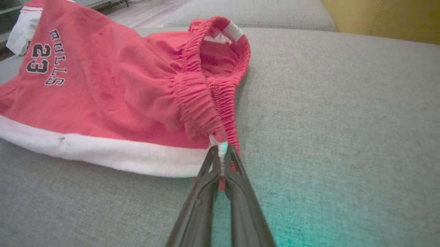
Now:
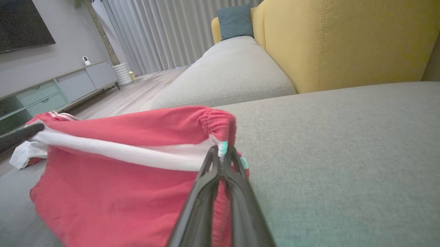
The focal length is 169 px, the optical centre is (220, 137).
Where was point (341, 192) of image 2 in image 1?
[400, 124]
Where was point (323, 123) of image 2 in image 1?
[383, 59]
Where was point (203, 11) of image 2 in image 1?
out of view
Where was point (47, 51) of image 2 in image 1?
out of view
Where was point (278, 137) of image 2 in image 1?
[330, 61]
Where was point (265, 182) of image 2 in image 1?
[311, 99]
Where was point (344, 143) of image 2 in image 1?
[407, 82]
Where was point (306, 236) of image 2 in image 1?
[356, 155]
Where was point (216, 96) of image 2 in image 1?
[246, 21]
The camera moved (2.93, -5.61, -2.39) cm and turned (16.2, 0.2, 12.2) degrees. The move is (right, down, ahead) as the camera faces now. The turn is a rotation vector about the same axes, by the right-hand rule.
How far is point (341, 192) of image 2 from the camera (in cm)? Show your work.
In image 1: (400, 124)
Lens distortion: too large to triangulate
Depth by eye ≈ 15.7 cm
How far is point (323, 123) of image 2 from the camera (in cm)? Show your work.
In image 1: (383, 59)
Lens distortion: too large to triangulate
Depth by eye ≈ 24.9 cm
